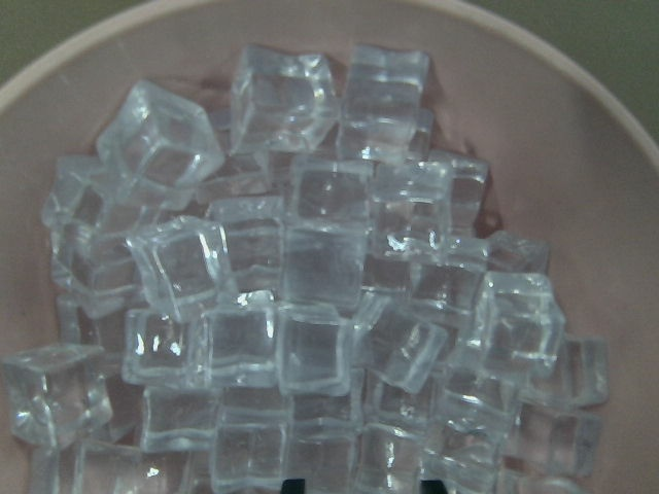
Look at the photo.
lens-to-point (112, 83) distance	0.11 meters
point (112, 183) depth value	0.12 meters
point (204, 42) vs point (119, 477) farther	point (119, 477)
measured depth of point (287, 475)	0.15 meters
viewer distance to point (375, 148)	0.13 meters
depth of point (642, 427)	0.14 meters
